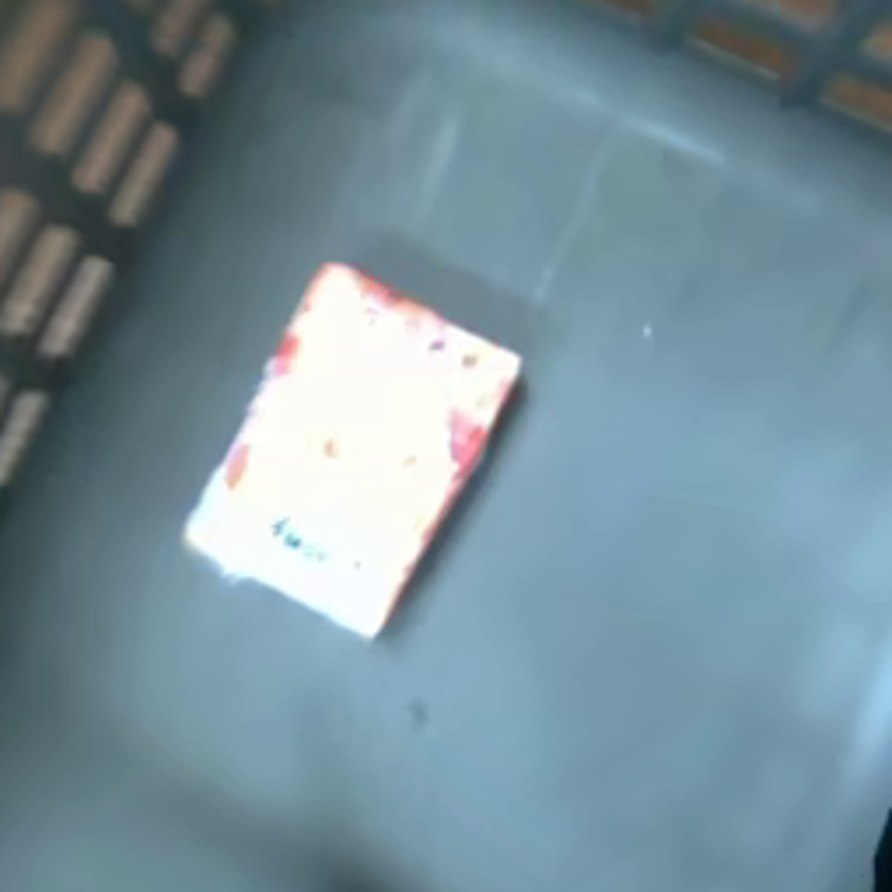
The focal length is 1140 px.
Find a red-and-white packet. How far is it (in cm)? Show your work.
Location: (358, 446)
Endpoints: (284, 591), (427, 306)
Size in pixels = sqrt((427 - 284)**2 + (591 - 306)**2) = 319 px
True size ~ 7.0 cm
Depth = focal length * true size / size in pixels = 1140 * 7.0 / 319 = 25.0 cm
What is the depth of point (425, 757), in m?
0.284
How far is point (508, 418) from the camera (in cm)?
28.8
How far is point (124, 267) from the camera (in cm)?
29.0
